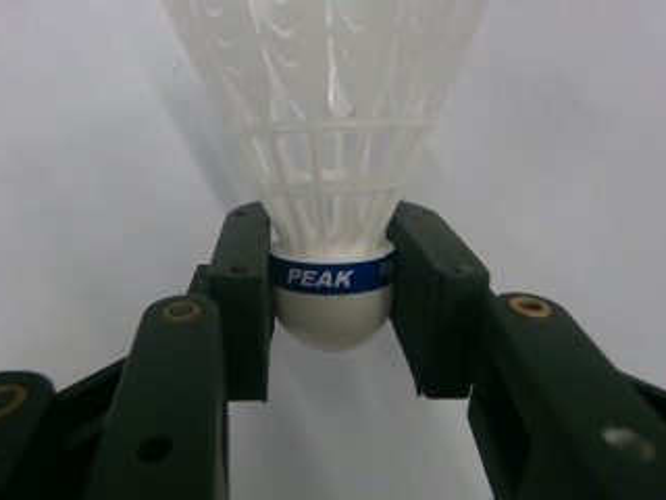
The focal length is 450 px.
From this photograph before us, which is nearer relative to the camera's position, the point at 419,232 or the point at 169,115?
the point at 419,232

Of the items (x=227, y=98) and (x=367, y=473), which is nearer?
(x=227, y=98)

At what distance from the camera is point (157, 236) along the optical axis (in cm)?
13.0

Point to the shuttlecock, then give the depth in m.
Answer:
(329, 126), 0.078 m

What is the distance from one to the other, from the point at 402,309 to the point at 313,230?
0.085 feet

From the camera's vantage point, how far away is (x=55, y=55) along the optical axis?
0.432ft

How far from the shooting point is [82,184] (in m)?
0.130

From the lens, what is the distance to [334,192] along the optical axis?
84 millimetres

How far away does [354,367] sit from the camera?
0.130m

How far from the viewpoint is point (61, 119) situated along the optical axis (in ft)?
0.428

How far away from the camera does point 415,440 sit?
0.425 ft

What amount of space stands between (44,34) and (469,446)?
0.176 metres

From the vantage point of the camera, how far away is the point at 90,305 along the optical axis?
12.8 cm

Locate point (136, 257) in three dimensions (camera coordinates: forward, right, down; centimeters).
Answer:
(12.9, -5.8, 0.2)

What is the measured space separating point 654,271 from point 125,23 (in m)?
0.172

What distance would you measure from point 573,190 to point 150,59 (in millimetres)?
131

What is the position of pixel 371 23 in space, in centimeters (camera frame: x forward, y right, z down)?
(7.1, 0.6, -3.5)
